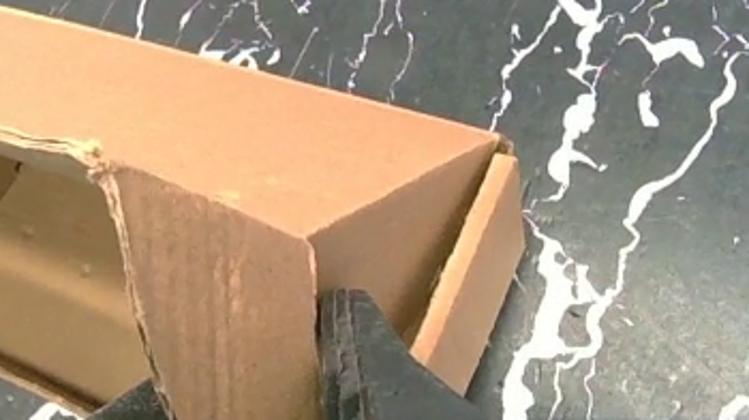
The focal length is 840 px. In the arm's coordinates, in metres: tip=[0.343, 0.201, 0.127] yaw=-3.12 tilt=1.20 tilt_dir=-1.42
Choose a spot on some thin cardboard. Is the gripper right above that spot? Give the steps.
Thin cardboard: pixel (88, 208)
Going straight down, the gripper lands at: (298, 306)
Offset right in the picture ≈ -0.106 m
Offset up in the picture ≈ 0.054 m
Picture right, in the arm's axes = (cos(yaw), sin(yaw)) = (cos(-3.12), sin(-3.12)) = (-1.000, -0.022)
Picture up, in the arm's axes = (-sin(yaw), cos(yaw)) = (0.022, -1.000)
Move = offset right × picture right + offset up × picture up = -0.106 × (-1.000, -0.022) + 0.054 × (0.022, -1.000) = (0.107, -0.052) m
Target = tip + move = (0.343, 0.201) + (0.107, -0.052) = (0.450, 0.149) m
Distance to move = √(0.107² + (-0.052)²) = 0.119 m
Lined up (within 0.02 m)? 0.119 ≥ 0.02, so no
